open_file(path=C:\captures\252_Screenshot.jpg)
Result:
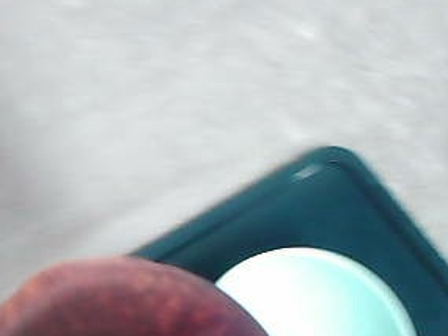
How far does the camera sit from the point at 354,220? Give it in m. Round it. The estimated depth of the point at 354,220 from the camera is 0.50 m.
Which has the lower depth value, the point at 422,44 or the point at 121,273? In the depth comparison of the point at 422,44 and the point at 121,273, the closer one is the point at 121,273.
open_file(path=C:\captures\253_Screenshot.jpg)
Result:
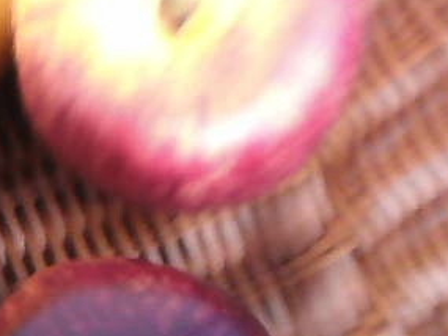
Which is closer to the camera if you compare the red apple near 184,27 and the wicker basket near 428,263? In the comparison between the red apple near 184,27 and the wicker basket near 428,263, the closer to the camera is the red apple.
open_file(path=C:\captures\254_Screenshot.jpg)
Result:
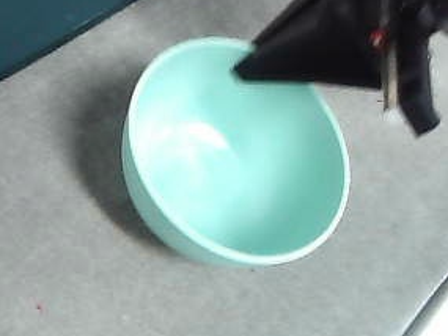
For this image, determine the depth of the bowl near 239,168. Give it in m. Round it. The camera is separated from the bowl near 239,168 by 0.42 m.
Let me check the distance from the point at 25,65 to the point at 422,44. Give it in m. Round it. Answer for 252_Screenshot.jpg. The point at 25,65 and the point at 422,44 sit about 0.30 m from each other.
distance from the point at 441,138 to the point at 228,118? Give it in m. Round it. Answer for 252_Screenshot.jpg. The vector from the point at 441,138 to the point at 228,118 has a length of 0.15 m.
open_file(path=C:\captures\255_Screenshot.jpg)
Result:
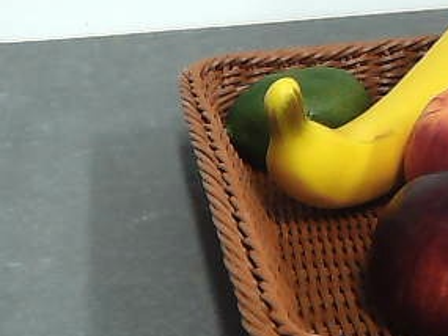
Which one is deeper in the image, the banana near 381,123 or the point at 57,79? Of the point at 57,79 and the banana near 381,123, the camera is farther from the point at 57,79.
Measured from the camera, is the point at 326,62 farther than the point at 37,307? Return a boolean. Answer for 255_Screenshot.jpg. true
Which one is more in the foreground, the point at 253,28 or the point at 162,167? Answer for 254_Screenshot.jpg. Measured from the camera, the closer of the point at 253,28 and the point at 162,167 is the point at 162,167.
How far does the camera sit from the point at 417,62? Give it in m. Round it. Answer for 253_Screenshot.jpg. In camera coordinates, the point at 417,62 has a depth of 0.16 m.
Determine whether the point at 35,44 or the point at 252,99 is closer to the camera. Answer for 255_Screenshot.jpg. Between the point at 35,44 and the point at 252,99, the one more in the foreground is the point at 252,99.
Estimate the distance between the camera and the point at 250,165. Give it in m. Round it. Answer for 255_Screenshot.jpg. The photo places the point at 250,165 at a depth of 0.43 m.
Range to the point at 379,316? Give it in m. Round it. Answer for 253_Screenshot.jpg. The distance between the lens and the point at 379,316 is 0.18 m.
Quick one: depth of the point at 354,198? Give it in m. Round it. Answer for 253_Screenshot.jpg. The camera sees the point at 354,198 at a depth of 0.18 m.
